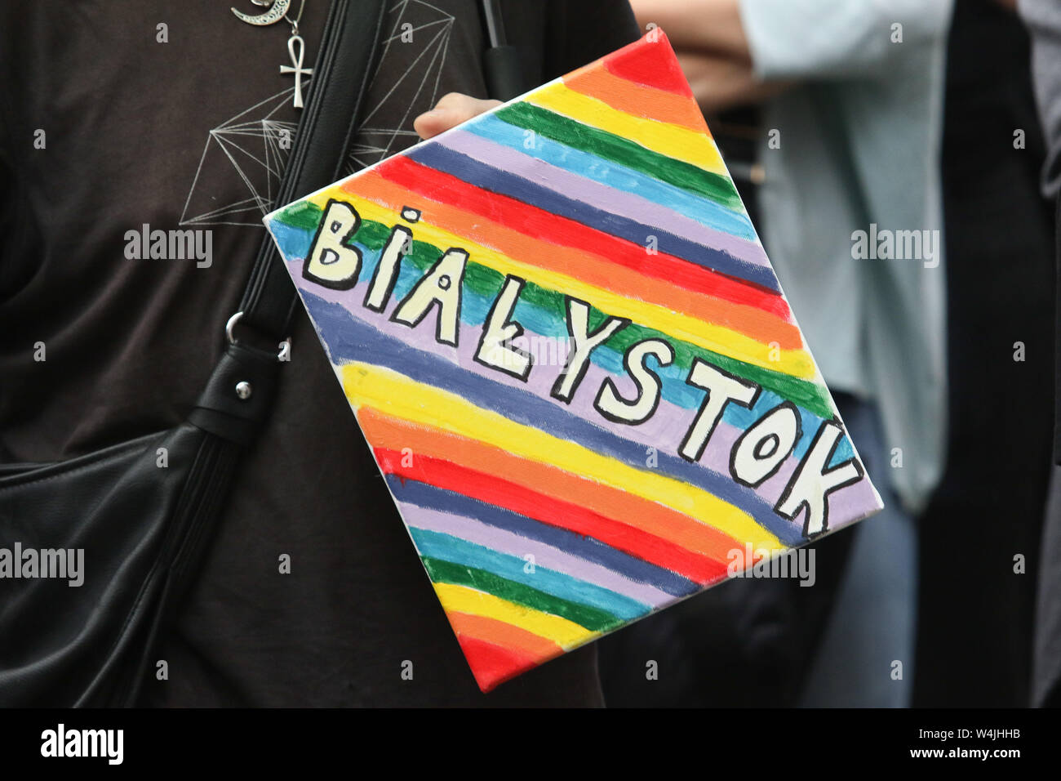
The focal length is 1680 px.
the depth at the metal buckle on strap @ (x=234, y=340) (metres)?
It's roughly 0.974 m from the lens.
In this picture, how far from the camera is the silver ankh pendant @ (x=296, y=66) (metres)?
Around 0.989 m.
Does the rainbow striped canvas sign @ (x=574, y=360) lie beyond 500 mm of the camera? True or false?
true
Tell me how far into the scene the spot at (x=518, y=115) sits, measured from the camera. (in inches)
About 36.6 in from the camera.
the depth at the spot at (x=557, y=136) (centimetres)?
I'd say 93.1 cm.
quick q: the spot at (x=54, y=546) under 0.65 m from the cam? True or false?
false
